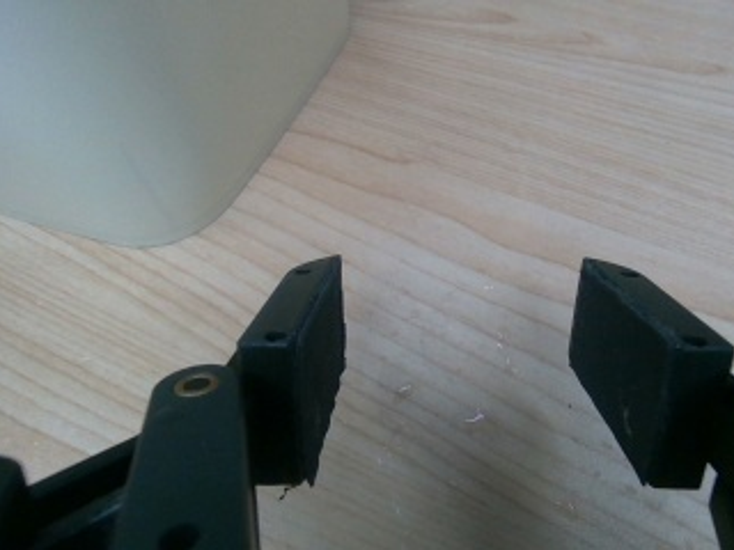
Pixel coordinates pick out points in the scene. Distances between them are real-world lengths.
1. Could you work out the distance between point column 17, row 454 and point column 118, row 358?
They're about 29 mm apart.
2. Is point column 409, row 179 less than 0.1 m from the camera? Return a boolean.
false
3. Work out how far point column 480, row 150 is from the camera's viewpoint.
I'd estimate 166 mm.
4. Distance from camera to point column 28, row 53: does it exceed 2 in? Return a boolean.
true
